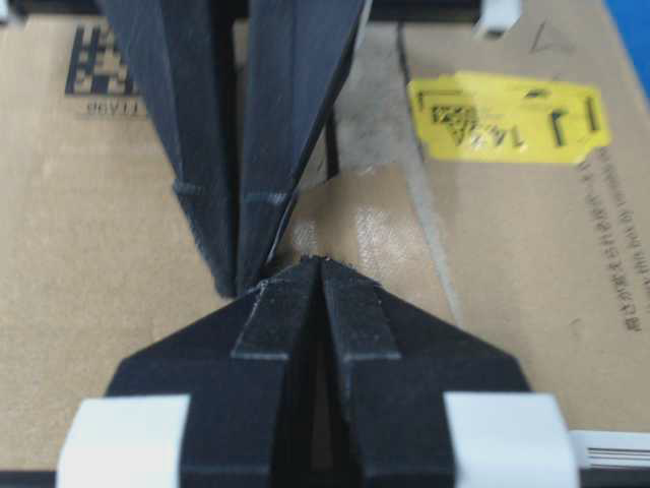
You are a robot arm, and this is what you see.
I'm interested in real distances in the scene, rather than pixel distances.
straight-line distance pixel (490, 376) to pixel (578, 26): 0.184 meters
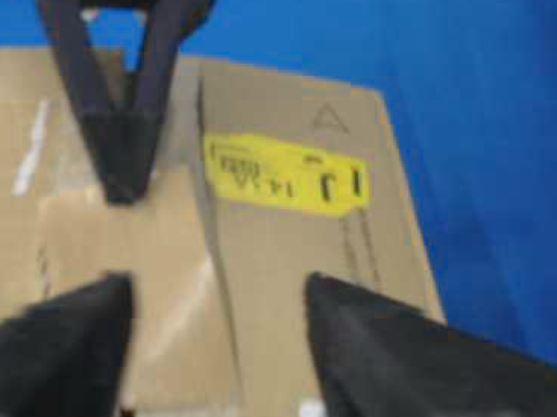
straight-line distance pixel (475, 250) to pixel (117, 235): 0.244 meters
